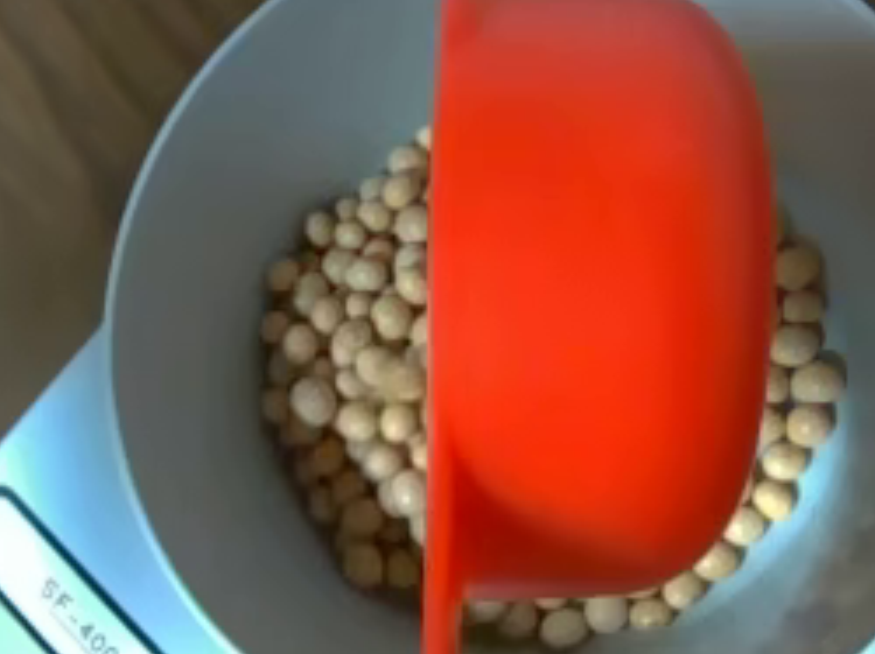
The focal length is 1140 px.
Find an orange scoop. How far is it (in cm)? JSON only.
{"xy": [603, 243], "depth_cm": 9.3}
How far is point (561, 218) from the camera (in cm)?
9.3
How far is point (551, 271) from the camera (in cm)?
9.3
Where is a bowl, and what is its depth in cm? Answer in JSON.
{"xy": [313, 89], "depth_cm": 17.7}
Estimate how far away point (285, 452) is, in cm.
18.7
